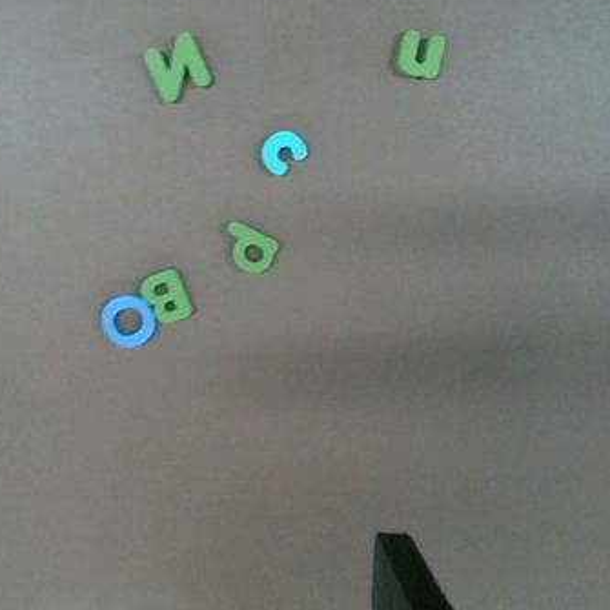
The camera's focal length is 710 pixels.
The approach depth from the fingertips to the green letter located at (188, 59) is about 25.4 centimetres.
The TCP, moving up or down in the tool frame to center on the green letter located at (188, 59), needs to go 17.7 centimetres up.
